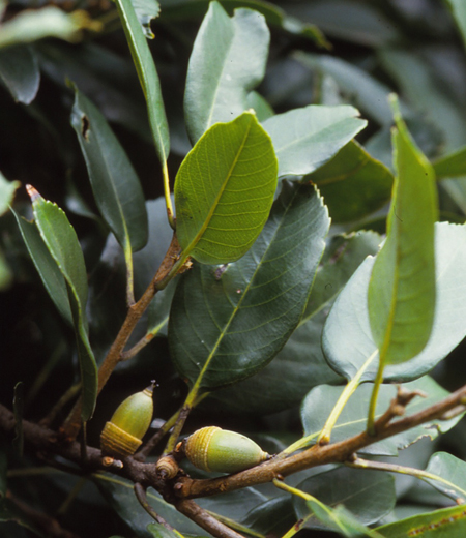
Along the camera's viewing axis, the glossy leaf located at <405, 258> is 19.2 cm out.
